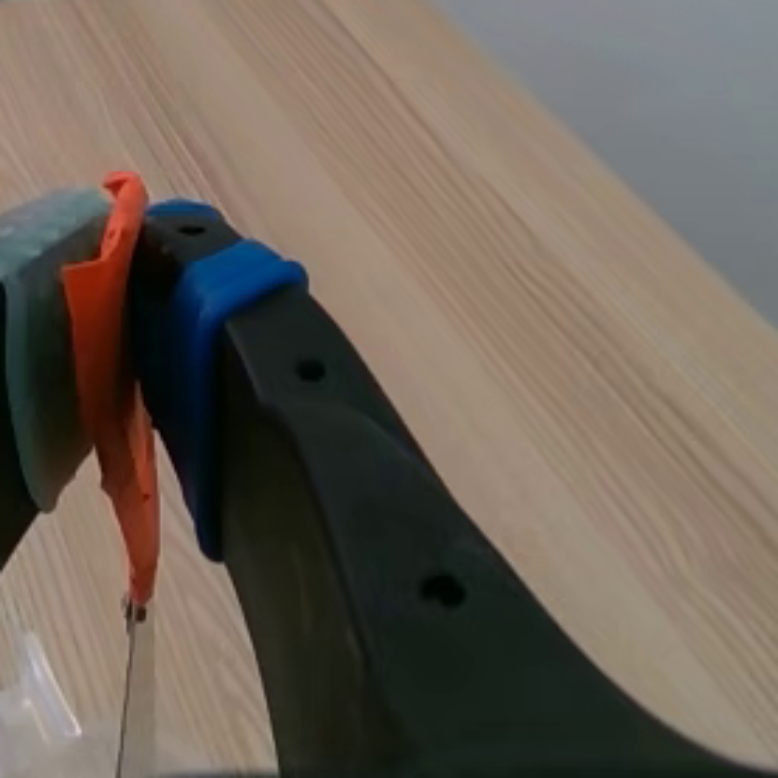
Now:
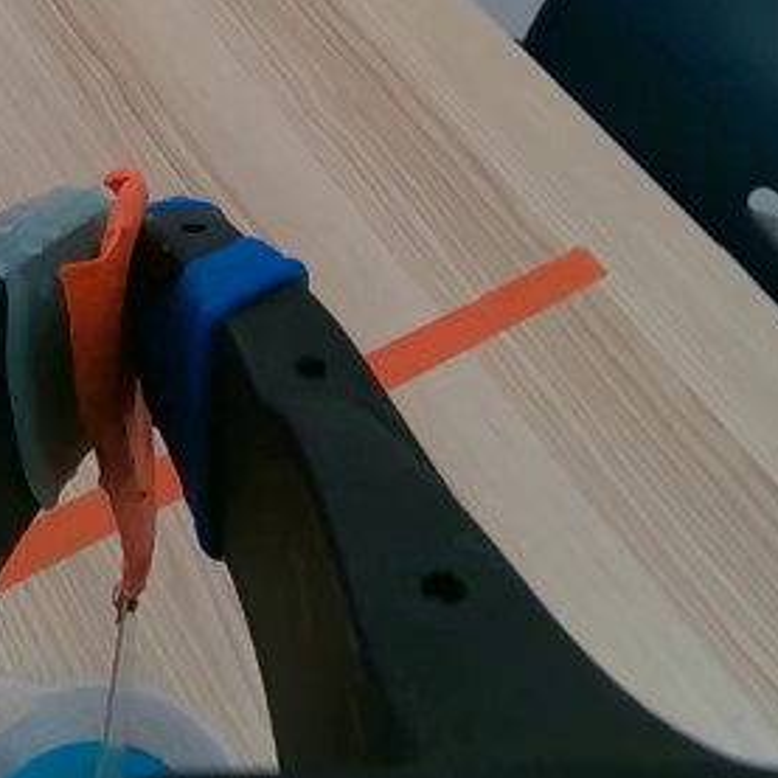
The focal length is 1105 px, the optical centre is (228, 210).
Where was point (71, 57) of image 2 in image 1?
hidden
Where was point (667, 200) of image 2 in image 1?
out of view
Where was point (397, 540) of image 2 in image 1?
on the gripper
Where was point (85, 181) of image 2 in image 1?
hidden
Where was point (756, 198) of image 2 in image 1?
out of view
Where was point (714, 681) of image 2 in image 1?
out of view
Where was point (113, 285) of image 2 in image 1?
on the gripper
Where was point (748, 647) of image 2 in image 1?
out of view
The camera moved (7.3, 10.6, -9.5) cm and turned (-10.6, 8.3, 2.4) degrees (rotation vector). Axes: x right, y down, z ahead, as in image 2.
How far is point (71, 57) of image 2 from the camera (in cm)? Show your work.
In image 1: hidden, so can't triangulate
Estimated depth ≈ 58.3 cm
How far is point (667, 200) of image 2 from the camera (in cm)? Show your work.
In image 1: out of view, so can't triangulate
Estimated depth ≈ 56.0 cm
